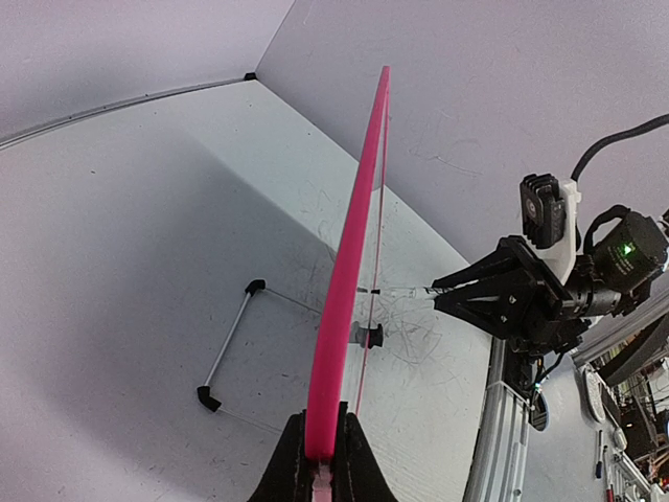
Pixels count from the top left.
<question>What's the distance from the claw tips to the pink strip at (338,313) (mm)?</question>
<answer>42 mm</answer>
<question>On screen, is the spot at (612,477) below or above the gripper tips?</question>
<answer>below</answer>
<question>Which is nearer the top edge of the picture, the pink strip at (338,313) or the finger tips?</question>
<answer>the pink strip at (338,313)</answer>
